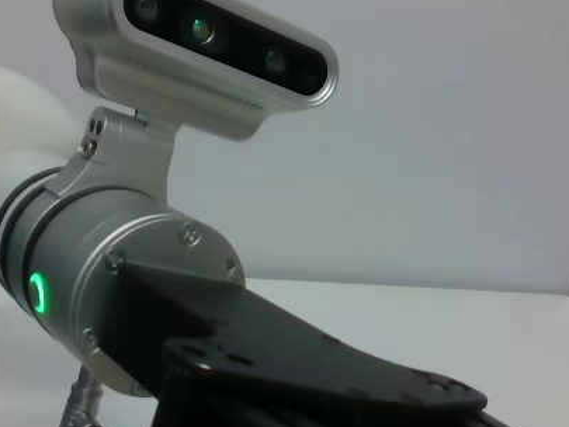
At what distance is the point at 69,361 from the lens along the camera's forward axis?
0.57 metres

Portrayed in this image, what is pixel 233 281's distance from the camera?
0.639 ft

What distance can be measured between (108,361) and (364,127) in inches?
22.52

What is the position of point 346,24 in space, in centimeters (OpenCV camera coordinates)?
(5.0, -15.4, 70.3)

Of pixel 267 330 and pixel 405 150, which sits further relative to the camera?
pixel 405 150

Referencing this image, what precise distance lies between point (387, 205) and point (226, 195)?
0.14m

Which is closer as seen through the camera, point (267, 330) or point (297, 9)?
point (267, 330)

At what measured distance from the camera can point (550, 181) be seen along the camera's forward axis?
0.77 metres

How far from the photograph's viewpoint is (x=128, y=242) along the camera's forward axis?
181 millimetres

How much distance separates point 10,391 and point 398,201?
1.241ft

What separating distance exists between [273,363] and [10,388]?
437mm

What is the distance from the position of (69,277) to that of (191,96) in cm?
5.4

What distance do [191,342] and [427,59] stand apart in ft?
2.02

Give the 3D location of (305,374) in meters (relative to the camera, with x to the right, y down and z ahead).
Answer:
(0.003, 0.027, 0.139)

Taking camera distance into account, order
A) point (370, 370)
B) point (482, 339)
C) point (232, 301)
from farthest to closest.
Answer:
point (482, 339) > point (232, 301) > point (370, 370)

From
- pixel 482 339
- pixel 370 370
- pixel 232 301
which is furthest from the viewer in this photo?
pixel 482 339

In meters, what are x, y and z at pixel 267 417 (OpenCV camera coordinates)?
(-0.003, 0.031, 0.127)

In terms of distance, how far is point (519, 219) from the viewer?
782 mm

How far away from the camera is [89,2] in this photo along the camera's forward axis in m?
0.19

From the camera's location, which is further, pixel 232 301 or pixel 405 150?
pixel 405 150

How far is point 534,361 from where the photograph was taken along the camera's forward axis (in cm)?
66.0

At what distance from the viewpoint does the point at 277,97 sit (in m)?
0.21

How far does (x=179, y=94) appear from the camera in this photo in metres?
0.20
